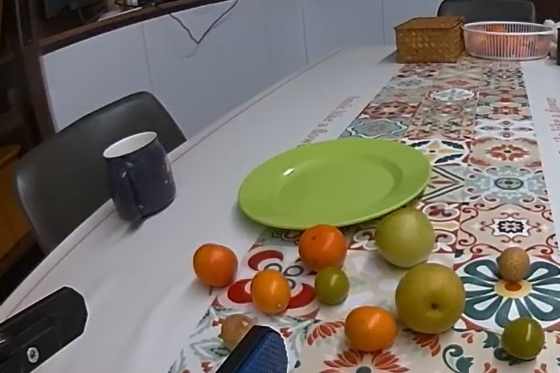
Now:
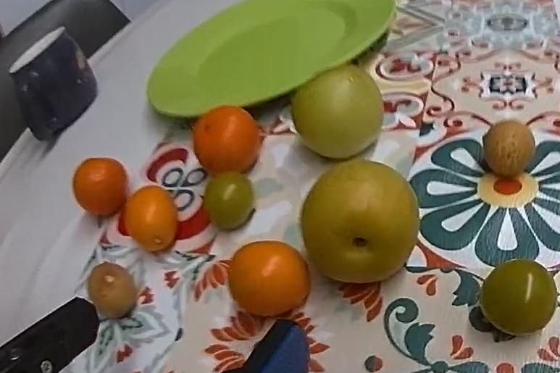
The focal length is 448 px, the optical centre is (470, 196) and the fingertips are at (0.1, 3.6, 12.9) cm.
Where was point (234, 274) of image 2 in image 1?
[349, 325]
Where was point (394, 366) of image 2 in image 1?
out of view
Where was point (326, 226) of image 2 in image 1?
[417, 296]
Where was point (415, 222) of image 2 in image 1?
[462, 302]
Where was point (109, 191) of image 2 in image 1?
[226, 270]
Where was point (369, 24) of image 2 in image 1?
[412, 180]
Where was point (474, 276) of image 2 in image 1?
[495, 333]
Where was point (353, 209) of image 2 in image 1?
[433, 287]
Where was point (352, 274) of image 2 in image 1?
[427, 327]
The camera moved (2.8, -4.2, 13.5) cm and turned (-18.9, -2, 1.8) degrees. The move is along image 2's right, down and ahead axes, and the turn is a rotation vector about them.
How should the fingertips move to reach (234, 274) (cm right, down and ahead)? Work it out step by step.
In image 1: (349, 325)
Lens distortion: too large to triangulate
Depth: about 16.1 cm
Right of the camera: about -9.5 cm
Down from the camera: about 3.1 cm
Offset = (right, down, depth) - fingertips = (-9.5, 3.1, 16.1) - (0.1, 3.6, 12.9) = (-9.6, -0.5, 3.2) cm
Between the fingers? no
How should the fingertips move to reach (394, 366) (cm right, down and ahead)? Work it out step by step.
In image 1: out of view, so can't triangulate
Depth: about 16.0 cm
Right of the camera: about -2.9 cm
Down from the camera: about 6.5 cm
Offset = (right, down, depth) - fingertips = (-2.9, 6.5, 16.0) - (0.1, 3.6, 12.9) = (-3.0, 2.9, 3.1) cm
Between the fingers? no
